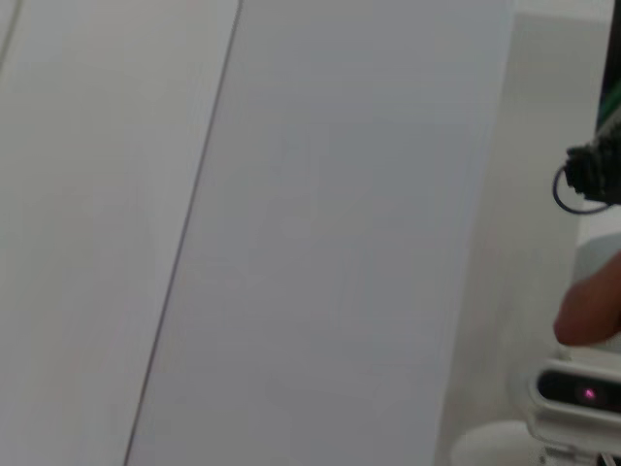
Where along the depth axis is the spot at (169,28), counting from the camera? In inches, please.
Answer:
approx. 26.2 in
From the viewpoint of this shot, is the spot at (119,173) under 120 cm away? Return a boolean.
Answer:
true
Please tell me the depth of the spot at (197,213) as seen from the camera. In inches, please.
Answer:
approx. 30.9 in
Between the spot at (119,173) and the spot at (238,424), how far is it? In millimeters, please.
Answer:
approx. 344 mm
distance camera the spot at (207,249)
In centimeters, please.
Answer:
approx. 77.7 cm
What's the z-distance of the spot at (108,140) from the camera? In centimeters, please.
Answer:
approx. 59.7 cm
